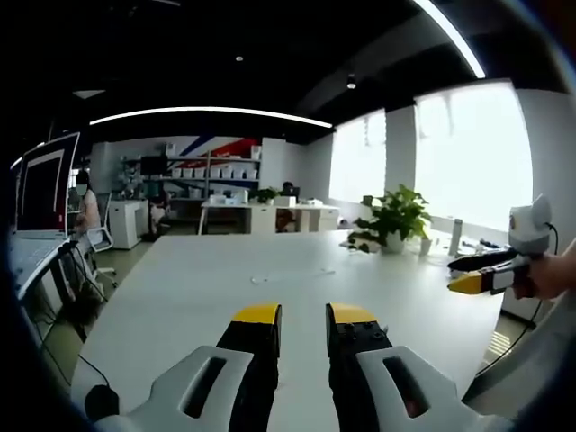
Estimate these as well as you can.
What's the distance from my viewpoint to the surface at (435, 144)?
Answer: 208 centimetres
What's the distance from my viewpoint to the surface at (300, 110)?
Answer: 418 centimetres
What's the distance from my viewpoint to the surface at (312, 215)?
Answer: 437 centimetres
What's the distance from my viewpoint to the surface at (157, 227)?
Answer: 359 centimetres
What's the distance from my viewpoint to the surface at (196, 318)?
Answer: 33 centimetres
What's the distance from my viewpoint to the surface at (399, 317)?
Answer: 38 centimetres
